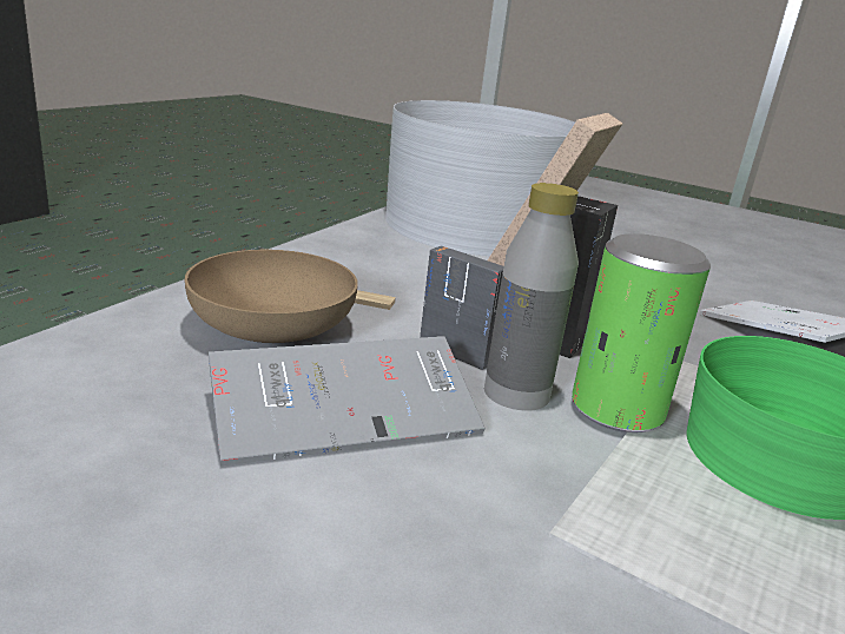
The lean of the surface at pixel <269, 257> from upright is 5 degrees.
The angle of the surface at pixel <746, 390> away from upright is 6 degrees.
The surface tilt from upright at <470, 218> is 1 degree.
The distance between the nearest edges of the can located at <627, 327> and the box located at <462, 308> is 7 cm.
